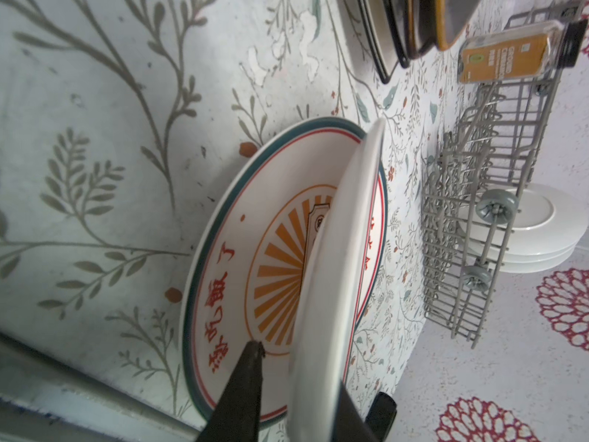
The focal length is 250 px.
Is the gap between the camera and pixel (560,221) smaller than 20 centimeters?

no

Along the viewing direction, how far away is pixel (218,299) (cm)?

11.4 centimeters

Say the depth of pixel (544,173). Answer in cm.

62.0 centimeters

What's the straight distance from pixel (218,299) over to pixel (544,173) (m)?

0.832 meters

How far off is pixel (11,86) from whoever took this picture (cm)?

6.1 centimeters

